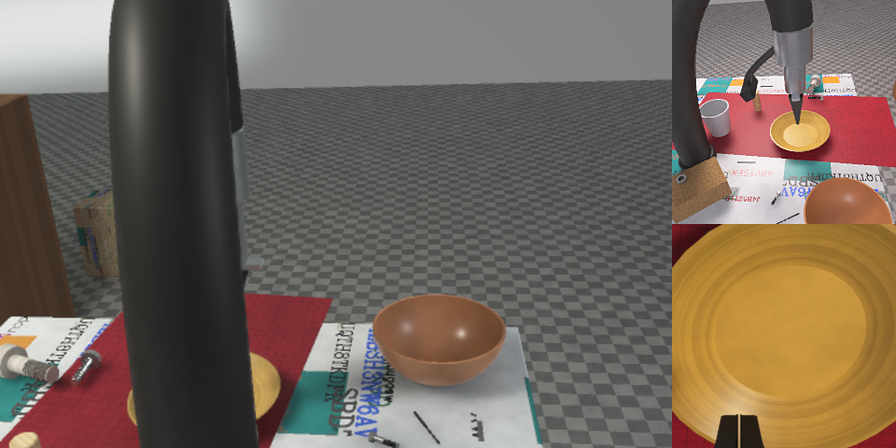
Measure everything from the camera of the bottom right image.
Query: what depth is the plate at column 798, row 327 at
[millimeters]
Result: Estimated at 189 millimeters.
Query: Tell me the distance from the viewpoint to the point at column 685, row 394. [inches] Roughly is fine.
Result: I'd say 7 inches.
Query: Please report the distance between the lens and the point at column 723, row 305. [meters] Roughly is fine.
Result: That's 0.18 meters.
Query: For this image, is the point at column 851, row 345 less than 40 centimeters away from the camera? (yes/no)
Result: yes
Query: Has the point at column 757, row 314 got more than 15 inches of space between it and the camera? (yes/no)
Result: no
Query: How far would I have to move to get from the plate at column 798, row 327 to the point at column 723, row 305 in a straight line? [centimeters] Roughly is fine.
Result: It's about 5 centimeters.
